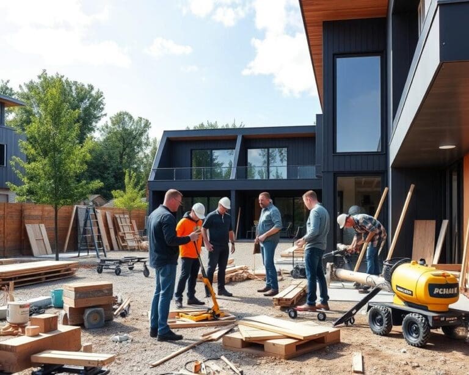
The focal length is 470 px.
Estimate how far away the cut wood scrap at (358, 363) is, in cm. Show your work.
Edges: (357, 352), (358, 373)
True size ≈ 22.9 cm
Size in pixels = √((358 - 357)² + (373 - 352)²) = 21 px
Distance = focal length × true size / size in pixels = 470 × 22.9 / 21 = 512.5 cm
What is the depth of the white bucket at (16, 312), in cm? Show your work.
Edges: (6, 313), (29, 313)
True size ≈ 28.6 cm
Size in pixels = 29 - 6 = 23 px
Distance = focal length × true size / size in pixels = 470 × 28.6 / 23 = 584.4 cm
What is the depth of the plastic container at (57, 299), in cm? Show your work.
Edges: (57, 288), (57, 308)
True size ≈ 33.8 cm
Size in pixels = 308 - 288 = 20 px
Distance = focal length × true size / size in pixels = 470 × 33.8 / 20 = 794.3 cm
